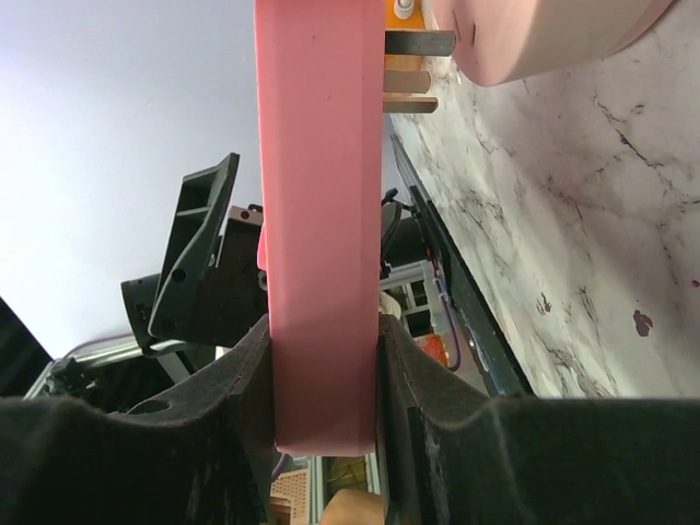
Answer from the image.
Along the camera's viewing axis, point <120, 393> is 332.9 centimeters out.
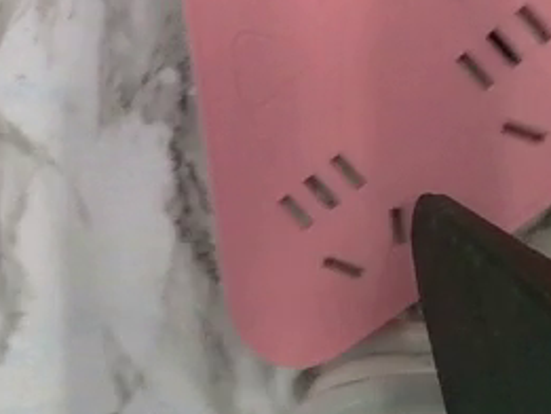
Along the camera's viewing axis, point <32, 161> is 21.0 centimeters out.
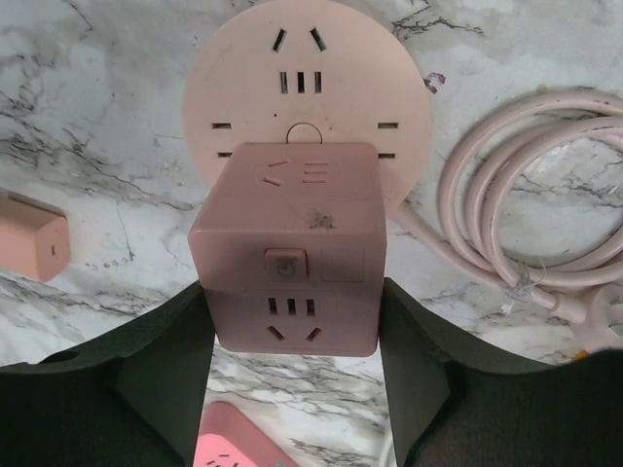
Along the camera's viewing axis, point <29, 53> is 19.2 centimeters out.
